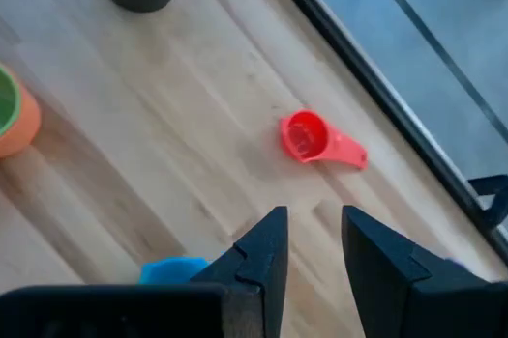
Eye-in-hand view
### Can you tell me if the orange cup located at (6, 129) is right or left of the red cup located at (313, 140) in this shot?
left

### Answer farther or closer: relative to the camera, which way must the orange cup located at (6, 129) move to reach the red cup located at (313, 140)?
farther

